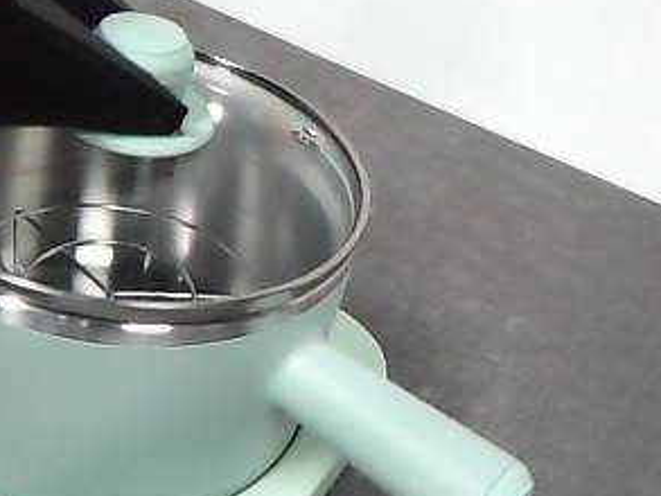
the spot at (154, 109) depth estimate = 30.1 centimeters
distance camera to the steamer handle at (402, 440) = 29.6 centimeters
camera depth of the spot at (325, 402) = 30.7 centimeters
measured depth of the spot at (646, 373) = 54.5 centimeters
